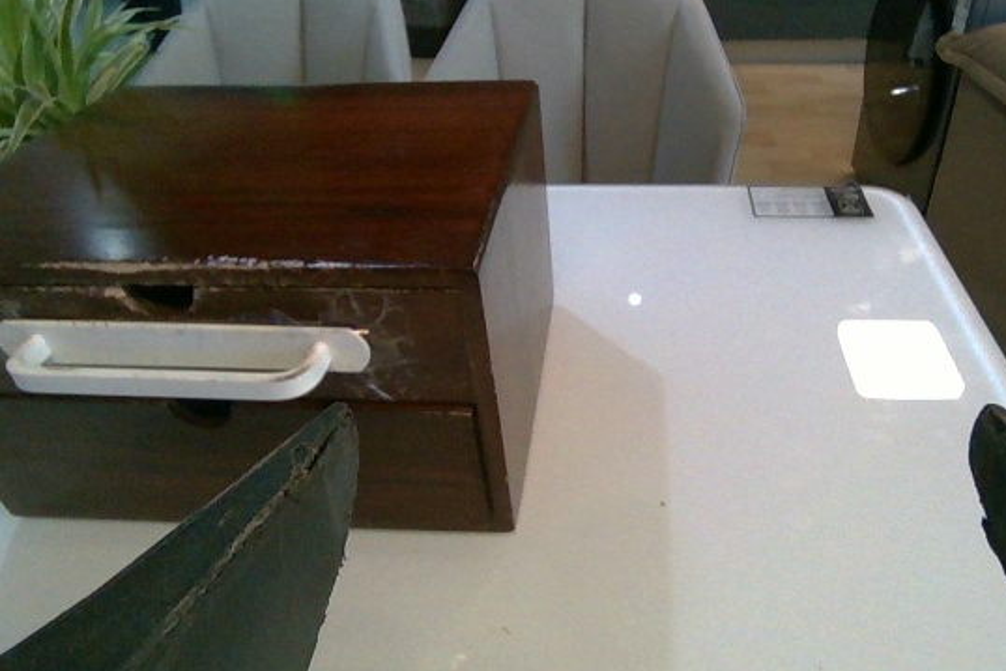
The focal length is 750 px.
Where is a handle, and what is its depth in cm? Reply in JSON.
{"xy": [178, 357], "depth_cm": 39.7}
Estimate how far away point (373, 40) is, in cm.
114.8
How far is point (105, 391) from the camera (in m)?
0.385
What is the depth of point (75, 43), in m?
0.696
